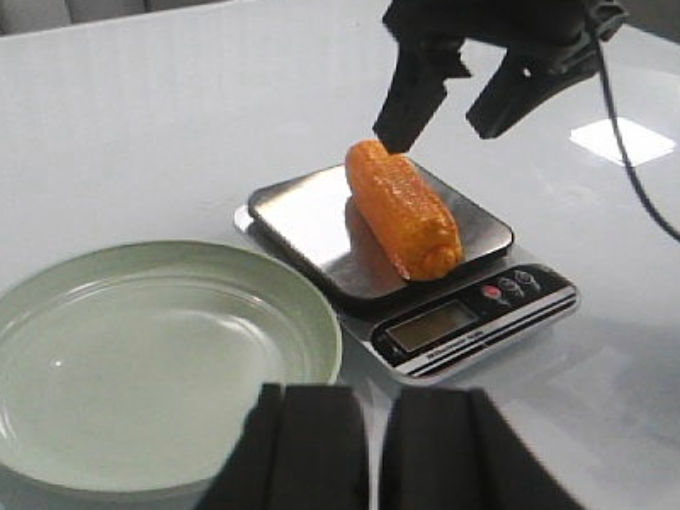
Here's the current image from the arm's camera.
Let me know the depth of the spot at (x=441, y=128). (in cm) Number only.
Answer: 74.9
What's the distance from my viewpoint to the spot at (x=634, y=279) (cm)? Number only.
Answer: 56.9
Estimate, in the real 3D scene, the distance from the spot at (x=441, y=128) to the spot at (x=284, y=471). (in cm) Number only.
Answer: 67.8
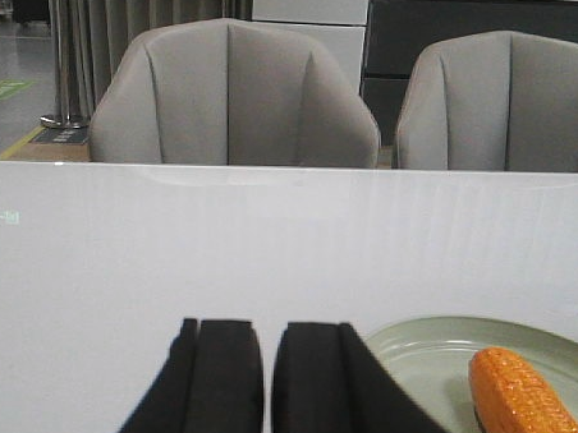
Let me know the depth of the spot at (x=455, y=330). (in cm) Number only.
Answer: 45.8
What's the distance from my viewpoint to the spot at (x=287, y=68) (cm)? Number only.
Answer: 112.7
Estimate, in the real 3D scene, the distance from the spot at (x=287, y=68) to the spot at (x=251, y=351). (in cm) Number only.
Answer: 106.6
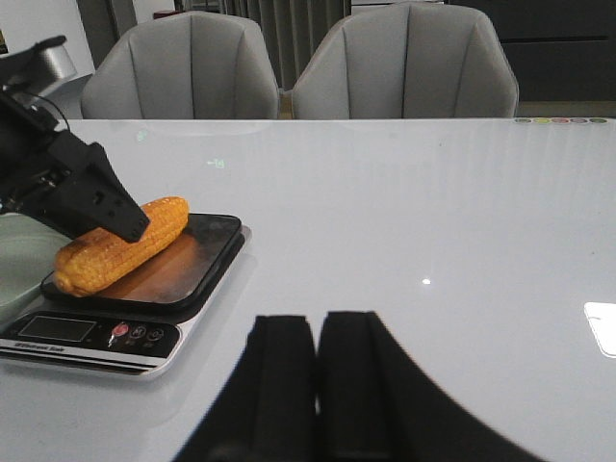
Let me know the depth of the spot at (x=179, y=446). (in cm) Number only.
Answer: 29.3
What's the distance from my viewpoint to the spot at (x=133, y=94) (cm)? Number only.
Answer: 119.4
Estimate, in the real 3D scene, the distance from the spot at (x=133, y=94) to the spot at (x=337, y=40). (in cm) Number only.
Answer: 52.3
